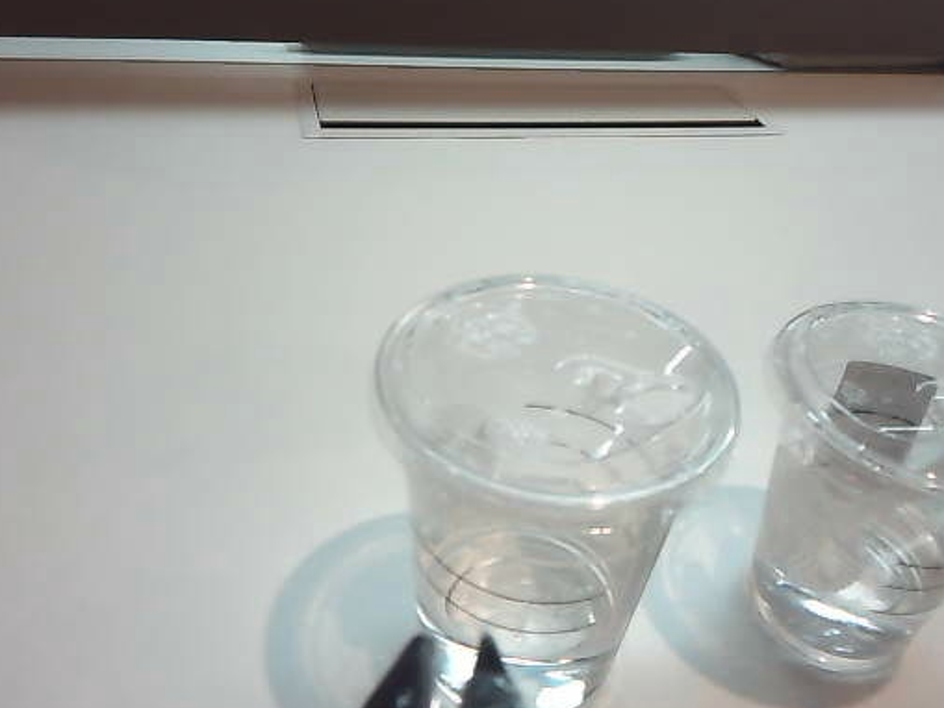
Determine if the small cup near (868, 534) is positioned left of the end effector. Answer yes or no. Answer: No
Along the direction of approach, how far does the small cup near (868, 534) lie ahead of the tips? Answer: Estimated 5.2 inches.
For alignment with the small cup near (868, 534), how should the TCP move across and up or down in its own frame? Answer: You'd move 4.3 inches right and 3.9 inches down.
